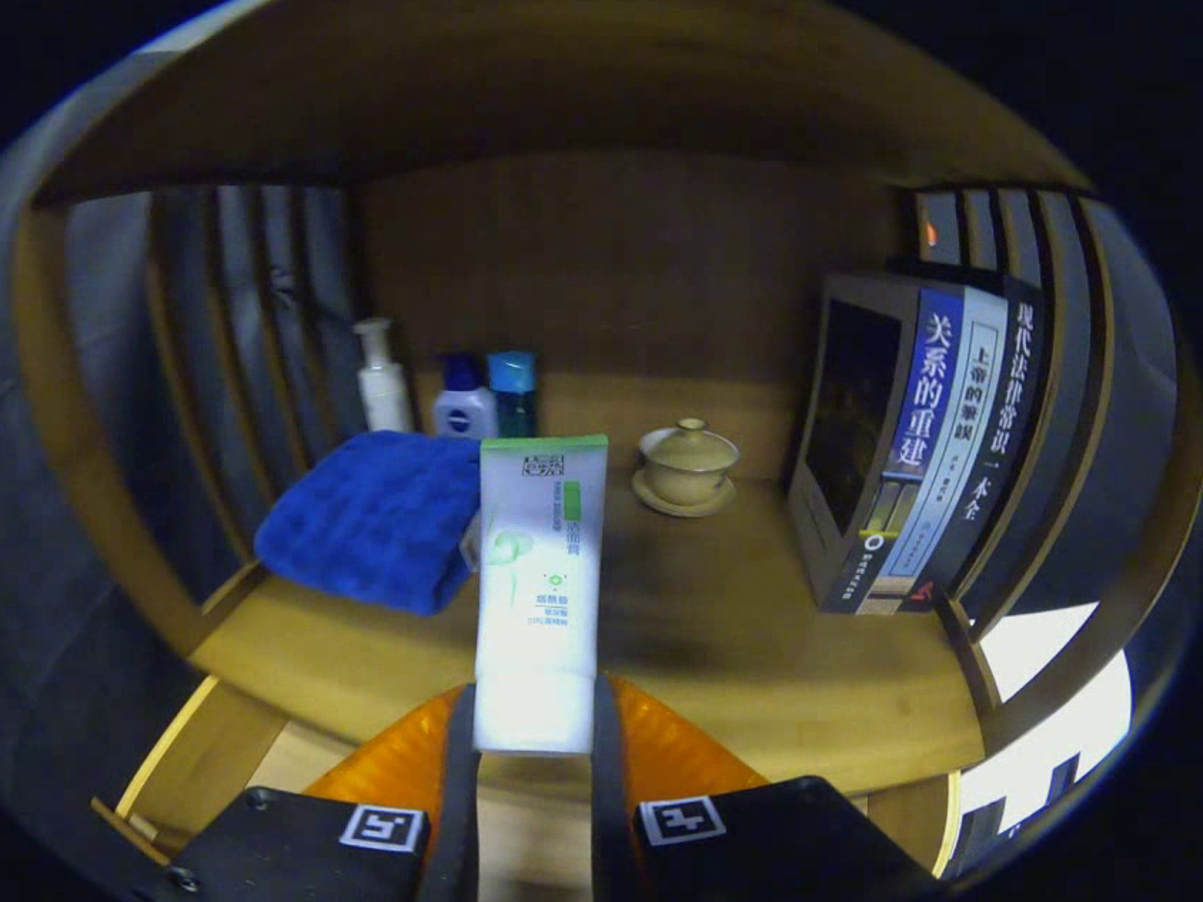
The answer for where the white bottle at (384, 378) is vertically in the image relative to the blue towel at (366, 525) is up.
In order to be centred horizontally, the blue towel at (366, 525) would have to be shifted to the right.
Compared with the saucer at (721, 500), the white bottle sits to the left in the photo.
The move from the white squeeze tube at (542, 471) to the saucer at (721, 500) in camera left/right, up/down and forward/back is 16.4 cm to the right, 1.0 cm down and 25.1 cm forward.
